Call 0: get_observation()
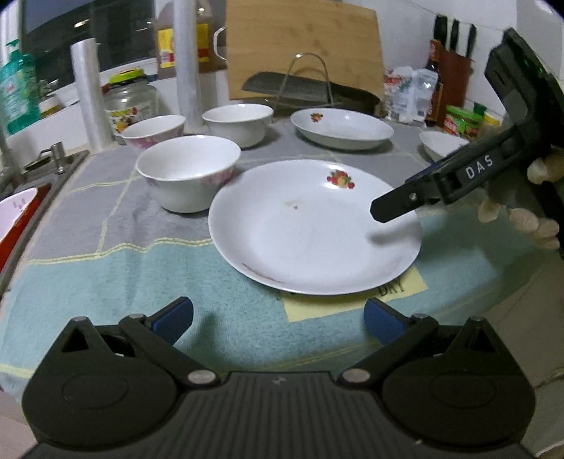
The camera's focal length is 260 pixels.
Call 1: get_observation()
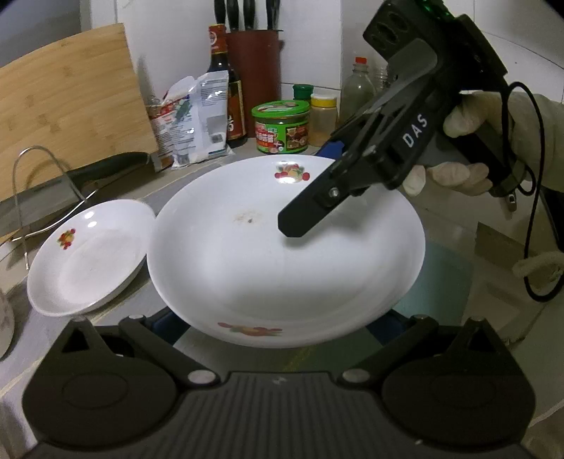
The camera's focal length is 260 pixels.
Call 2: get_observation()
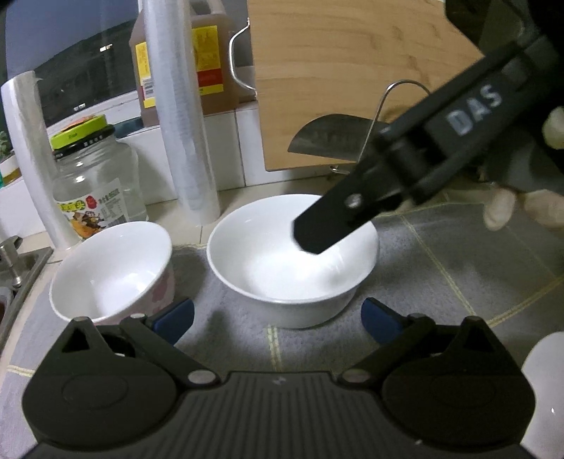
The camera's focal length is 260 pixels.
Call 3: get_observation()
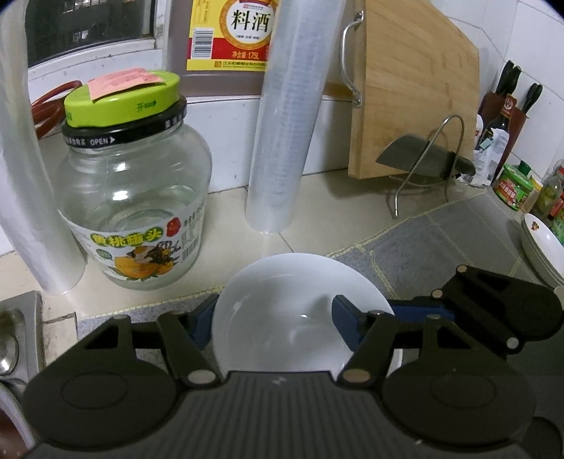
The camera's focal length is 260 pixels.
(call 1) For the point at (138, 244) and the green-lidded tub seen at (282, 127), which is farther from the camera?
green-lidded tub seen at (282, 127)
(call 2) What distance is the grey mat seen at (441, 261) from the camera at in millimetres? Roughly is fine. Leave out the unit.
211
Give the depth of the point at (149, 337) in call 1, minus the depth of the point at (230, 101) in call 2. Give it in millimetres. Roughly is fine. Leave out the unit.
-229
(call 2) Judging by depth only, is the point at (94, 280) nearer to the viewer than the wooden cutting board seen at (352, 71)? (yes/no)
yes
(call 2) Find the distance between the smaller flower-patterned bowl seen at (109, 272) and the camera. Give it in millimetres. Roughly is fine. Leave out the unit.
198
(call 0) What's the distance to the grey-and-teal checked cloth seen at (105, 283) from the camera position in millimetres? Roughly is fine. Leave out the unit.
191
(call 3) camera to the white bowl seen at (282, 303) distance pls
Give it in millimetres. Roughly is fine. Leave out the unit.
170
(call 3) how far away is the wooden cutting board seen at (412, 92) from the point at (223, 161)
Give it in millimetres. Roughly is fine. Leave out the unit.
232
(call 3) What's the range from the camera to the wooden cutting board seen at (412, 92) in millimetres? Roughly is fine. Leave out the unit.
244
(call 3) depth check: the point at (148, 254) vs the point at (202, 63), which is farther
point at (202, 63)
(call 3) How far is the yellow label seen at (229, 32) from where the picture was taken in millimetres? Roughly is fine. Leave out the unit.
179
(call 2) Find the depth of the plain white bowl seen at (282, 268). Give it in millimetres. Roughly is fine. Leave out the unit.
213
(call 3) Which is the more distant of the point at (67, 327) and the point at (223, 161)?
point at (223, 161)
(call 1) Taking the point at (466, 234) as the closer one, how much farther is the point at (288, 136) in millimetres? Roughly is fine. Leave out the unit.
148
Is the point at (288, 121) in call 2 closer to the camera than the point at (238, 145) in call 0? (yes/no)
yes
